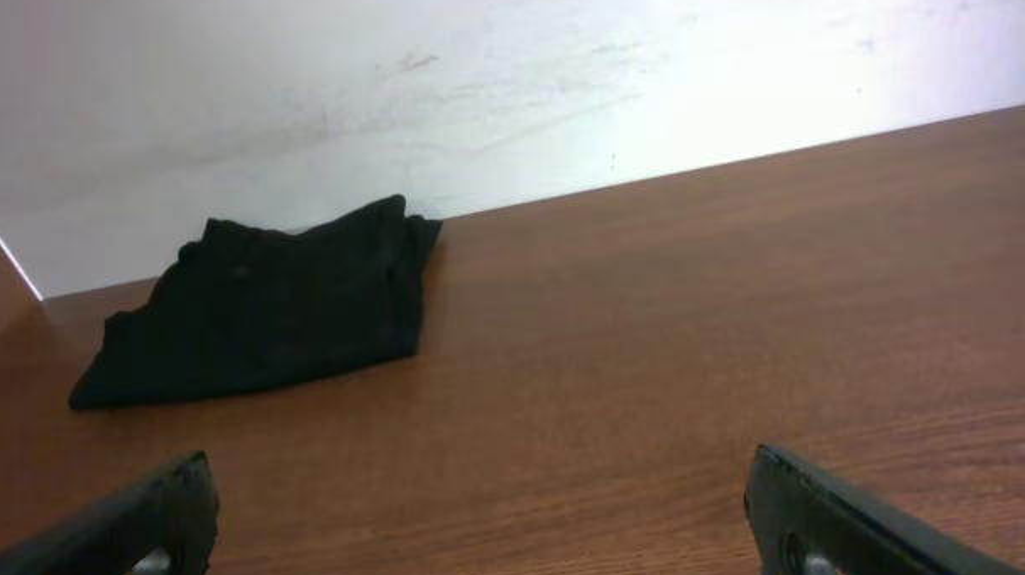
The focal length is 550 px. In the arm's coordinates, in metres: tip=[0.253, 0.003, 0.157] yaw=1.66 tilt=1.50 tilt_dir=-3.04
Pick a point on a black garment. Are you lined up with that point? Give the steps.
Black garment: at (278, 308)
Going straight down, the gripper lands: below the picture
Gap right in the picture ≈ -0.214 m
Gap up in the picture ≈ 0.343 m
Picture right, in the arm's axes = (cos(yaw), sin(yaw)) = (cos(1.66), sin(1.66)) = (-0.089, 0.996)
Picture up, in the arm's axes = (-sin(yaw), cos(yaw)) = (-0.996, -0.089)
Move = gap right × picture right + gap up × picture up = -0.214 × (-0.089, 0.996) + 0.343 × (-0.996, -0.089) = (-0.323, -0.244) m
New position = tip + move = (0.253, 0.003) + (-0.323, -0.244) = (-0.070, -0.241) m
Length of the move = √((-0.323)² + (-0.244)²) = 0.405 m
Lined up (within 0.02 m)? 0.405 ≥ 0.02, so no
